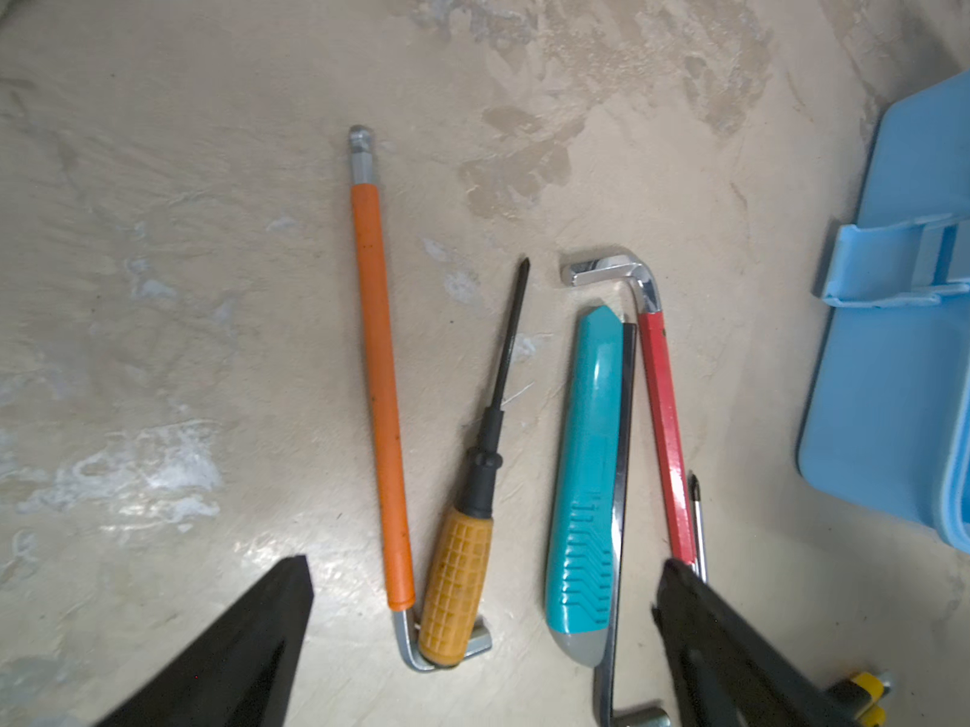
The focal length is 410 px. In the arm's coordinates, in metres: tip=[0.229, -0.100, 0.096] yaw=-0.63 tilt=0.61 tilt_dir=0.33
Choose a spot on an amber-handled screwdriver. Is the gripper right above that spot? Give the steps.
Amber-handled screwdriver: pixel (464, 538)
Where the gripper would land: (407, 490)
Offset right in the image ~ 0.021 m
Offset up in the image ~ -0.018 m
Image right, in the arm's axes = (cos(yaw), sin(yaw)) = (cos(-0.63), sin(-0.63)) = (0.808, -0.589)
Image up, in the arm's axes = (-sin(yaw), cos(yaw)) = (0.589, 0.808)
Move = offset right * image right + offset up * image up = 0.021 * (0.808, -0.589) + (-0.018) * (0.589, 0.808) = (0.006, -0.027) m
Target = tip + move = (0.229, -0.100) + (0.006, -0.027) = (0.235, -0.127) m
Distance to move = sqrt(0.006**2 + (-0.027)**2) = 0.028 m
Lined up (within 0.02 m)? 0.028 >= 0.02, so no
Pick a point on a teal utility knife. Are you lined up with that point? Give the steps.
Teal utility knife: pixel (578, 599)
Where the gripper would land: (407, 490)
Offset right in the image ~ 0.076 m
Offset up in the image ~ -0.053 m
Image right, in the arm's axes = (cos(yaw), sin(yaw)) = (cos(-0.63), sin(-0.63)) = (0.808, -0.589)
Image up, in the arm's axes = (-sin(yaw), cos(yaw)) = (0.589, 0.808)
Move = offset right * image right + offset up * image up = 0.076 * (0.808, -0.589) + (-0.053) * (0.589, 0.808) = (0.030, -0.088) m
Target = tip + move = (0.229, -0.100) + (0.030, -0.088) = (0.259, -0.188) m
Distance to move = sqrt(0.030**2 + (-0.088)**2) = 0.093 m
Lined up (within 0.02 m)? 0.093 >= 0.02, so no
